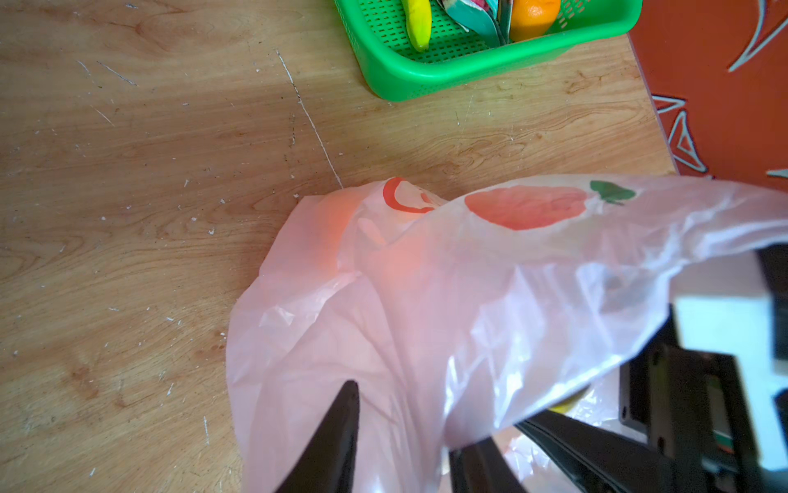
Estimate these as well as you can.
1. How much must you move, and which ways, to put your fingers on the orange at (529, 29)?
Right: 16.9cm / up: 15.3cm / forward: 36.3cm
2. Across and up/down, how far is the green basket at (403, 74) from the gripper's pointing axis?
Right: 0.5cm / up: 9.9cm
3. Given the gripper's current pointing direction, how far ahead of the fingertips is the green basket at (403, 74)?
19.2cm
